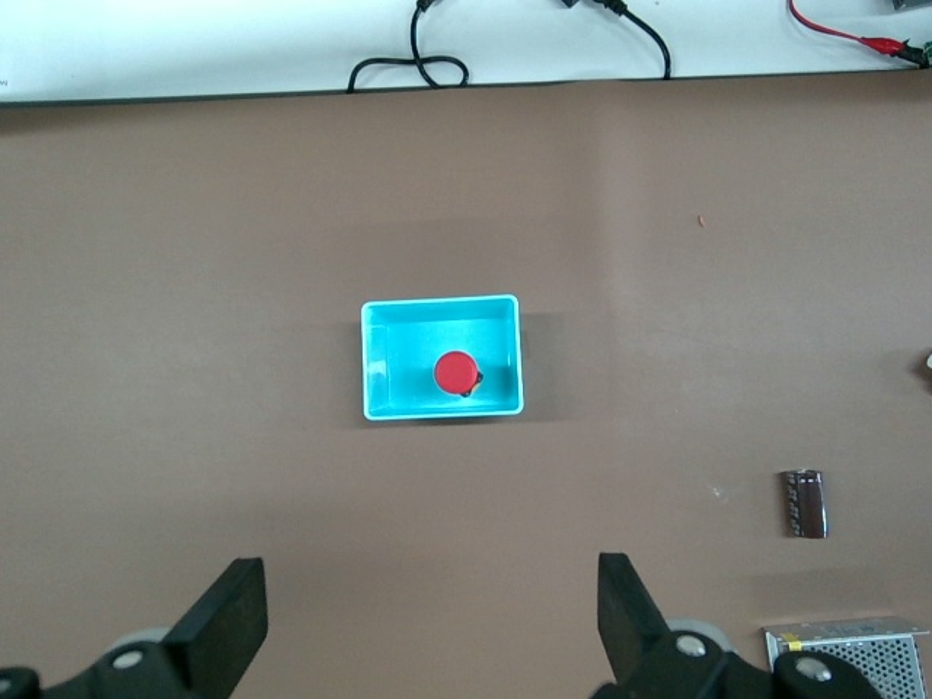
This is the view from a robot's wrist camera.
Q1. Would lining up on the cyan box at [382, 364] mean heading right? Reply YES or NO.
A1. NO

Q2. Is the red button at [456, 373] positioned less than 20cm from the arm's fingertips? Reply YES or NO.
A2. NO

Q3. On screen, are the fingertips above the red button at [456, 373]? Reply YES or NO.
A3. NO

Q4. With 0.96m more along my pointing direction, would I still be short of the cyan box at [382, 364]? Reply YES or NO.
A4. NO

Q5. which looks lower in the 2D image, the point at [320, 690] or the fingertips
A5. the point at [320, 690]

